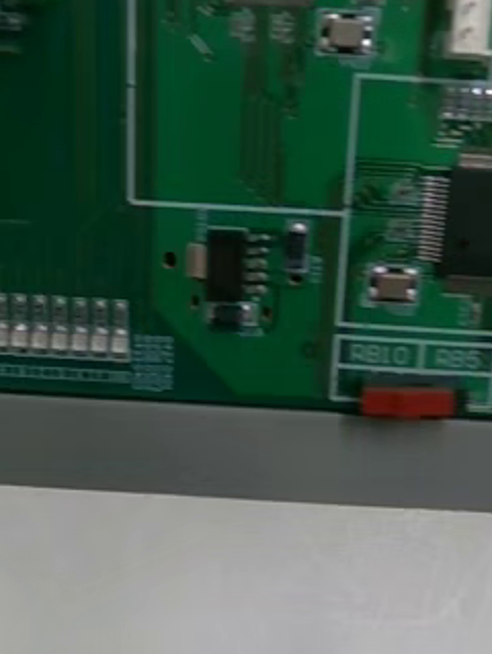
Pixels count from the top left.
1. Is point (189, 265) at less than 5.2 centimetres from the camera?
no
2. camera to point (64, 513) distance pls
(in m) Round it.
It's roughly 0.17 metres from the lens.
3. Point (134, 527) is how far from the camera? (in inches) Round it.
7 inches.
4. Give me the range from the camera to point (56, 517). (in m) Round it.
Close to 0.17 metres.
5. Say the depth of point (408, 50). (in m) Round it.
About 0.07 metres.
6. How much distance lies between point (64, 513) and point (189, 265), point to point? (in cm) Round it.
My estimate is 10 centimetres.
